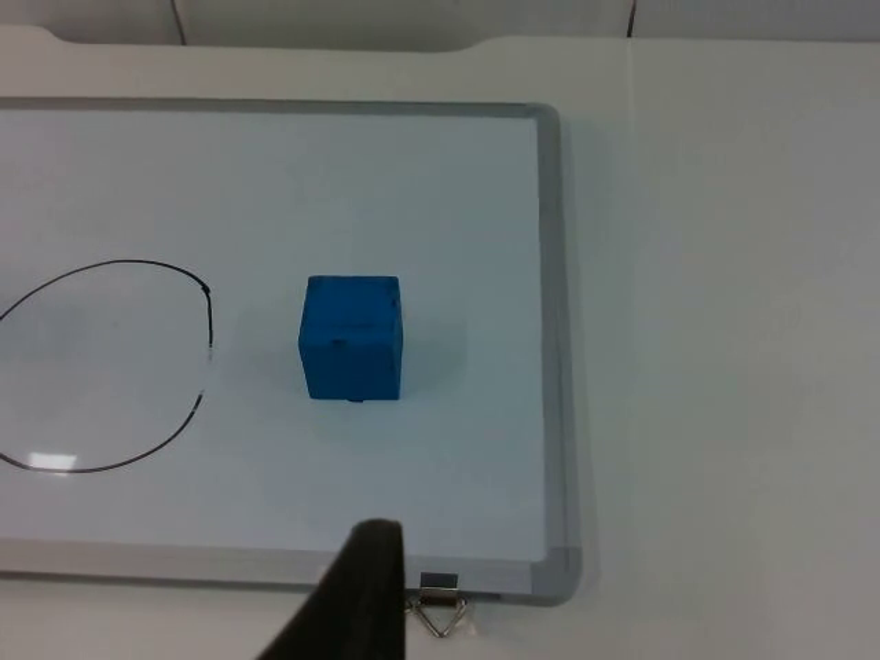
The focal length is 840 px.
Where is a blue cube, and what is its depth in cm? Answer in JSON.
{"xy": [352, 336], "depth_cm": 42.4}
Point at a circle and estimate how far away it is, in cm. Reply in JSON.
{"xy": [110, 365], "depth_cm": 48.9}
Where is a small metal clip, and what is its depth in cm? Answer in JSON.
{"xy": [440, 605], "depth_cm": 39.3}
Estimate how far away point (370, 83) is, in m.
0.678
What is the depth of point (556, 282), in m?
0.520
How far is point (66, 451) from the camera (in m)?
0.451
